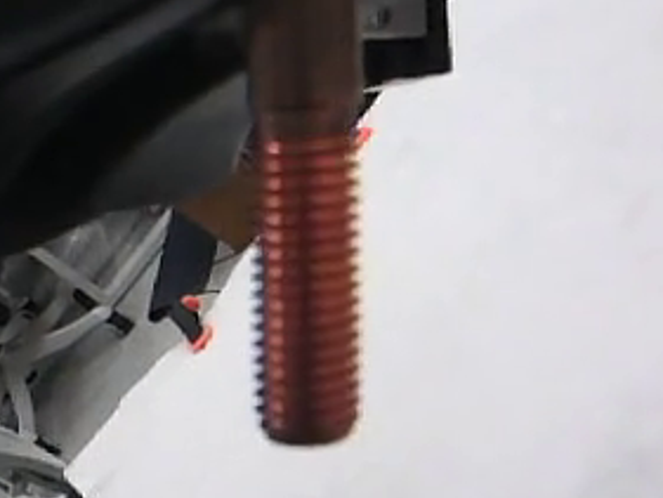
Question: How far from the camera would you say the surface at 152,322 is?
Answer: Approx. 100.7 in.

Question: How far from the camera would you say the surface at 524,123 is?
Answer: Approx. 23.0 in.

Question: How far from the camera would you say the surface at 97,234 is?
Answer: Approx. 116.6 in.

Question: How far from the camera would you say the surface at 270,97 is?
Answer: Approx. 3.8 in.

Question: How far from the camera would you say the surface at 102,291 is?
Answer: Approx. 107.9 in.

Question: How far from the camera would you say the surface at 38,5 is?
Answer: Approx. 4.3 in.

